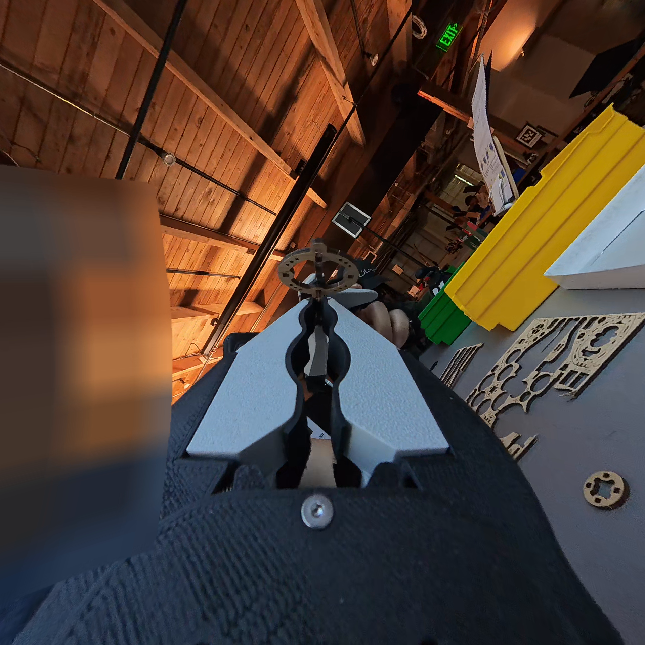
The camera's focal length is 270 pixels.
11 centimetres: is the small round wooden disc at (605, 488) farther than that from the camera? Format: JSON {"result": true}
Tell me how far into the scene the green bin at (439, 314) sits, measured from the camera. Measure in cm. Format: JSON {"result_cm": 71.8}
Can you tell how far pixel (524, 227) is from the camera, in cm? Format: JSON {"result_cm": 37.1}
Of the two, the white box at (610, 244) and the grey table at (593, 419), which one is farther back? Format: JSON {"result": "white box"}
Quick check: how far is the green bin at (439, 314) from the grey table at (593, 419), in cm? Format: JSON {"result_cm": 55.1}
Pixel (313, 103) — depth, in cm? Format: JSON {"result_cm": 363.5}
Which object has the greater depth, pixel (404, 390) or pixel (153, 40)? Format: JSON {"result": "pixel (153, 40)"}
